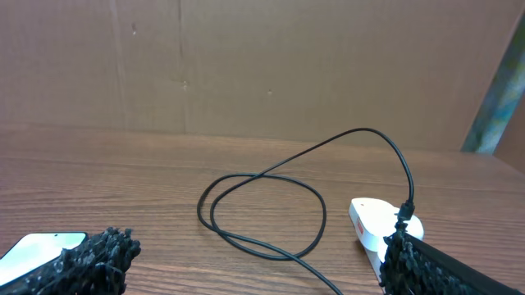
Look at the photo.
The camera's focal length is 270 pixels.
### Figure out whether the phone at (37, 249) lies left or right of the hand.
Hmm, left.

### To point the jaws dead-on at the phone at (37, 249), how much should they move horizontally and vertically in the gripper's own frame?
You'd move 25.6 cm left and 16.2 cm down.

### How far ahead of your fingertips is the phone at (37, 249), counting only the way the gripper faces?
Close to 15.2 cm.

